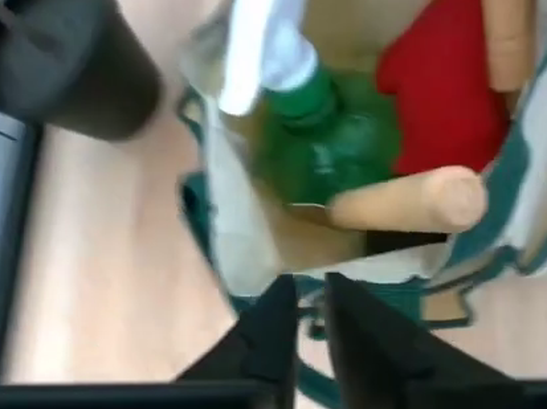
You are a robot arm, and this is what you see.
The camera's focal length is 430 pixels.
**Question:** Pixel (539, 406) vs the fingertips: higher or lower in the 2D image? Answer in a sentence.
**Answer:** In the 2D image, pixel (539, 406) appears lower than the fingertips.

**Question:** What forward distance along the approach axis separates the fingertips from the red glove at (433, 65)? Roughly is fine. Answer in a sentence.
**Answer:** Looking down the gripper's axis, the fingertips are behind the red glove at (433, 65) by 10 centimetres.

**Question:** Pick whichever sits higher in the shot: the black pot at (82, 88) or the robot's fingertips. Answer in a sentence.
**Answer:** The black pot at (82, 88) is higher in the shot.

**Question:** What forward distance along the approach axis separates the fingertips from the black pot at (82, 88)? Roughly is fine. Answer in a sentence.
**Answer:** Looking down the gripper's axis, the fingertips are behind the black pot at (82, 88) by 20 centimetres.

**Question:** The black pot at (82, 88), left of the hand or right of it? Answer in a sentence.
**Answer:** Horizontally, the black pot at (82, 88) is offset from the gripper to the left.

